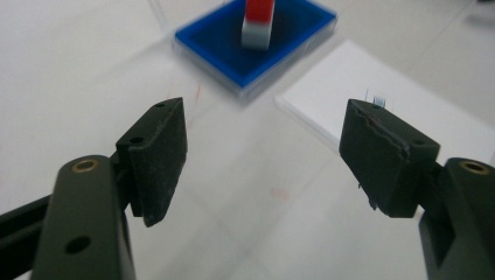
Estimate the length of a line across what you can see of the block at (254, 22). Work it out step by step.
True span ≈ 2.4 cm
Edges: (242, 21), (271, 25)
Apparent span = √((271 − 242)² + (25 − 21)²) = 29 px
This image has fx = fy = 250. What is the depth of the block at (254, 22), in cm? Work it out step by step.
Depth = focal length × true span ÷ apparent span = 250 × 2.4 ÷ 29 = 20.7 cm
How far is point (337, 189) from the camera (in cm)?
16.7
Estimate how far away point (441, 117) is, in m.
0.206
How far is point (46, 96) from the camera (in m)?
0.190
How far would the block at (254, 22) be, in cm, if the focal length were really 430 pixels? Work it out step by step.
Depth = focal length × true span ÷ apparent span = 430 × 2.4 ÷ 29 = 35.6 cm
